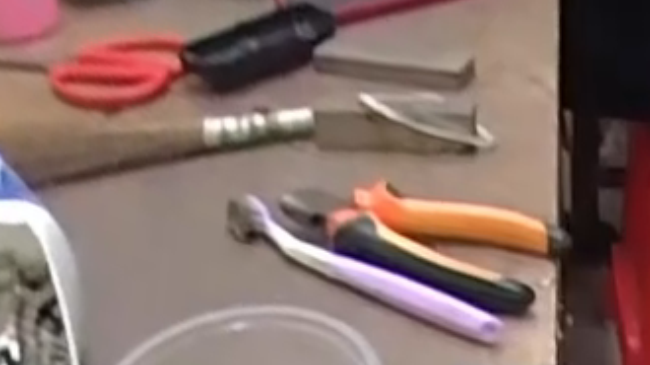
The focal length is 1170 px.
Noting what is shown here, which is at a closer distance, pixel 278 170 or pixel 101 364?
pixel 101 364

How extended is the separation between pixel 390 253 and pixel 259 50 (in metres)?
0.279

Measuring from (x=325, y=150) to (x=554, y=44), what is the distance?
0.646ft

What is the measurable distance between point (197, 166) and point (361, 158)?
0.322 feet

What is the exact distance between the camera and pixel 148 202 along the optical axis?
0.676 meters

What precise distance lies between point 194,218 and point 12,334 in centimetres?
18.0

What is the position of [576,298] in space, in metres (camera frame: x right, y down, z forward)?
(0.389, 0.180, 1.802)

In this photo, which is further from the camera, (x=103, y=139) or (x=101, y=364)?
(x=103, y=139)

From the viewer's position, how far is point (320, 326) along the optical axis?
1.561 feet

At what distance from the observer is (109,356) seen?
1.808ft

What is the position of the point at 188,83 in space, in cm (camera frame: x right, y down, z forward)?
(-9.3, -6.7, 80.4)

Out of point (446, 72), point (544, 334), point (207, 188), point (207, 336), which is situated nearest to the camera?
point (207, 336)

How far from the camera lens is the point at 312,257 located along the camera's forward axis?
594 mm

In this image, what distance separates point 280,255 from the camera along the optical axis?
609 millimetres

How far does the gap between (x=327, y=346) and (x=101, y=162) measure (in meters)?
0.281

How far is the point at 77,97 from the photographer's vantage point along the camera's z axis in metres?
0.824

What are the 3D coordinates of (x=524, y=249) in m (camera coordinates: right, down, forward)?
(0.099, 0.033, 0.579)

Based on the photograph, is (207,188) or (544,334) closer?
(544,334)

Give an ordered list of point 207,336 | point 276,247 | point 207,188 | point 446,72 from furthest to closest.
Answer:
point 446,72
point 207,188
point 276,247
point 207,336

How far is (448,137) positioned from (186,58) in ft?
0.700

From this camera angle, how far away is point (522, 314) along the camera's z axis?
0.536 metres

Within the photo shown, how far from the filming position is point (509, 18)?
0.811 m

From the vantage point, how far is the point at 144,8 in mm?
1008
